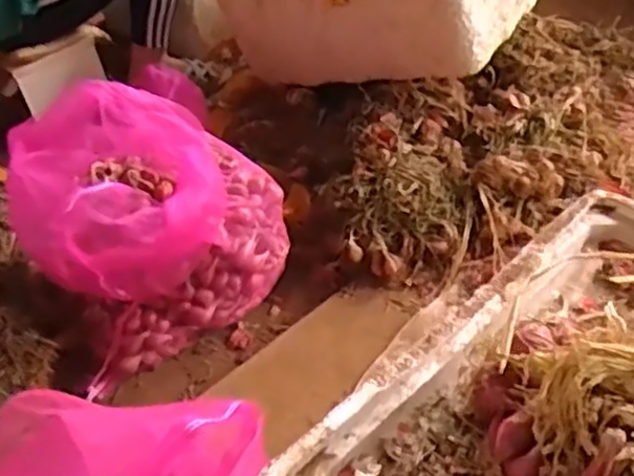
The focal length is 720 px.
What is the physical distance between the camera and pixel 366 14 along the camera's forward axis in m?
1.35

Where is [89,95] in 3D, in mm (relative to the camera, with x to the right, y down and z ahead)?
(-336, -210, 1071)

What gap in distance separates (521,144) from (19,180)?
805 mm

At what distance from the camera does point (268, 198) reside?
1.09 meters

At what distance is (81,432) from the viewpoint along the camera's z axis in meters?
0.59

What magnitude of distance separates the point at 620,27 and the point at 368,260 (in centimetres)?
82.0

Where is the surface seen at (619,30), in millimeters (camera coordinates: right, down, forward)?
(637, -435, 1488)

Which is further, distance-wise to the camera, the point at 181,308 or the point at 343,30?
the point at 343,30

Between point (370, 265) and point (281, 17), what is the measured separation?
0.60 metres

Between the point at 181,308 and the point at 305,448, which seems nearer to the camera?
the point at 305,448

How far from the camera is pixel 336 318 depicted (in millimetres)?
1100

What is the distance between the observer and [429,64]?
1307 mm

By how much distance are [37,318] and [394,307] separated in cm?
54.8

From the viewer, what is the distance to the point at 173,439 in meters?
0.58

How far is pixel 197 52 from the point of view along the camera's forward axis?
1669mm

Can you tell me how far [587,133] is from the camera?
1.27 m

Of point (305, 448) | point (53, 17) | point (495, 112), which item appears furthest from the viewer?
point (53, 17)

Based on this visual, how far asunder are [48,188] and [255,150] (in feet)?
1.48

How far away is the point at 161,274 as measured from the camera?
0.99 m

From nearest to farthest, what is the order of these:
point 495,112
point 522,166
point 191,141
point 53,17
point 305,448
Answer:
1. point 305,448
2. point 191,141
3. point 522,166
4. point 495,112
5. point 53,17

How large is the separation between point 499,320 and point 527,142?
0.76 metres

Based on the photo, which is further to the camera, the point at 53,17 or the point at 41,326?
the point at 53,17

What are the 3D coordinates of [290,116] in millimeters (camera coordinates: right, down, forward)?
(-54, -252, 1495)
